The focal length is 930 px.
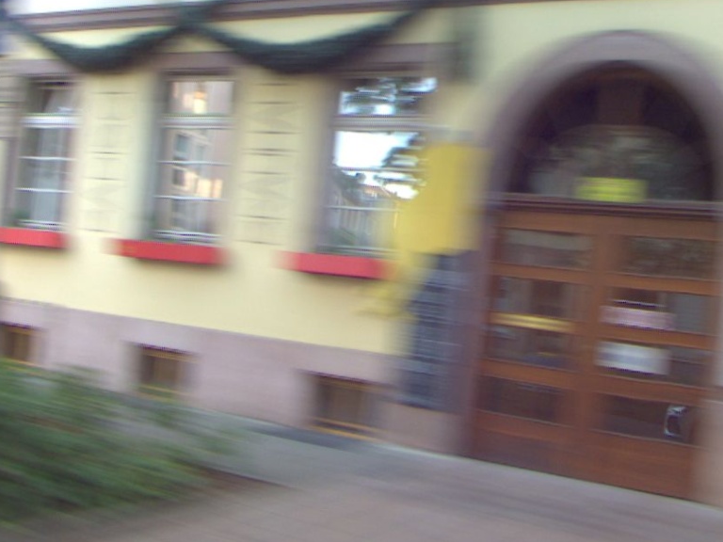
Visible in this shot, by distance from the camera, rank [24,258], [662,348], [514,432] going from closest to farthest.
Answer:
[662,348]
[514,432]
[24,258]

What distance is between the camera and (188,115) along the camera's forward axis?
11556 mm

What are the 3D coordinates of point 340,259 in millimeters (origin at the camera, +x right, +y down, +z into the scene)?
(-199, -101, 9248)

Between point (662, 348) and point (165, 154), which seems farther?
point (165, 154)

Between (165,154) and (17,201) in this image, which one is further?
(17,201)

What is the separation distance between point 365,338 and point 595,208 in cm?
257

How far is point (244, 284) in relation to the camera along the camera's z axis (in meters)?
10.1

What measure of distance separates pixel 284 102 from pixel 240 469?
4.46 m

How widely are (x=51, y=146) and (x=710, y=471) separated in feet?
29.1

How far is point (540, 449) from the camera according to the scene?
8434 mm

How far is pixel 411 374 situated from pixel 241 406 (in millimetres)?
2138

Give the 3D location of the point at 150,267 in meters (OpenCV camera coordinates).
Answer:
(-2.43, -0.03, 10.89)

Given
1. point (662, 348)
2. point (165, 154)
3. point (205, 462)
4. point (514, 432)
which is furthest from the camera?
point (165, 154)

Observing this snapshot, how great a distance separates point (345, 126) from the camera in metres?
9.83

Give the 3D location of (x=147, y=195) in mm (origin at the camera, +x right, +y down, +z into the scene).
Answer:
(-2483, -838, 11049)

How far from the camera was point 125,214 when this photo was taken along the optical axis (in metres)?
11.2

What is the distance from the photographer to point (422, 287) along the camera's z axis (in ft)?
29.2

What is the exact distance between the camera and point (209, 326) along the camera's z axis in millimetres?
10339

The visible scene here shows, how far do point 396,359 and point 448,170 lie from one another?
5.97 ft

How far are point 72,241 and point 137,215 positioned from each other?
3.59ft

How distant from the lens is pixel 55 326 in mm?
11540

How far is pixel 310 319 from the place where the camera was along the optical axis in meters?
9.63
